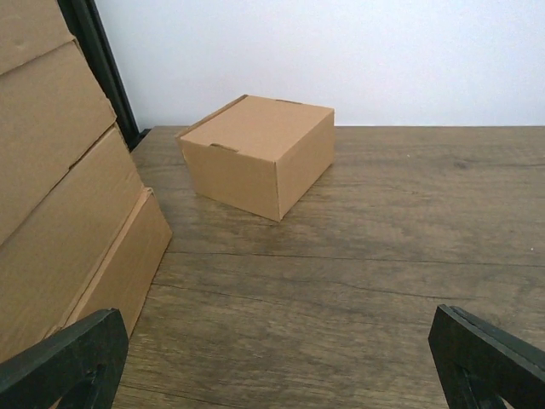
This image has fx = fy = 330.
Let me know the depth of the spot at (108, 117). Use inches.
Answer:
8.4 in
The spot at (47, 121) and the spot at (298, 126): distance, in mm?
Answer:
193 mm
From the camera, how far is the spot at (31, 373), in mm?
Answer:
62 mm
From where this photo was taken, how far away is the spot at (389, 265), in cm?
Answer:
24.9 cm
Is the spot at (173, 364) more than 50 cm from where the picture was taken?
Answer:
no
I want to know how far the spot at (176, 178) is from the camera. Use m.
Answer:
0.361 m
